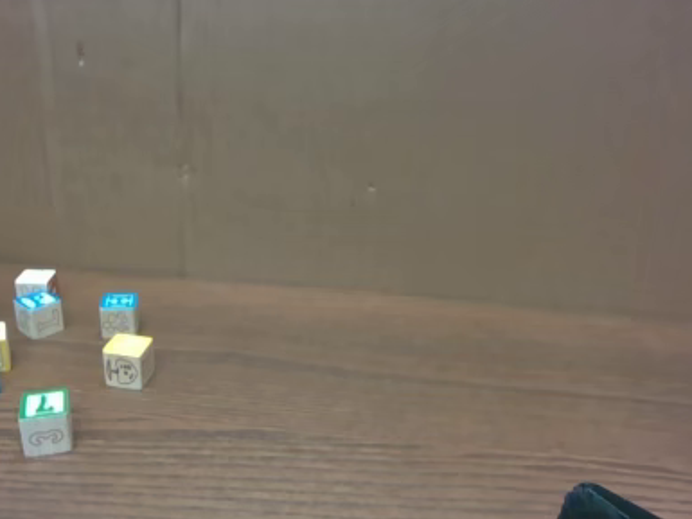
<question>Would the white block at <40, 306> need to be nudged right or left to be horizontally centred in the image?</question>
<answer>Right.</answer>
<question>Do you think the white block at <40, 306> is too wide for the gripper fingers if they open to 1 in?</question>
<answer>Yes.</answer>
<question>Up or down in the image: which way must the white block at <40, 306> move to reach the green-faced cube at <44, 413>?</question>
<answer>Down.</answer>
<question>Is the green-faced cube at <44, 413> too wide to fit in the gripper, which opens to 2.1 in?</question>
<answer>No.</answer>
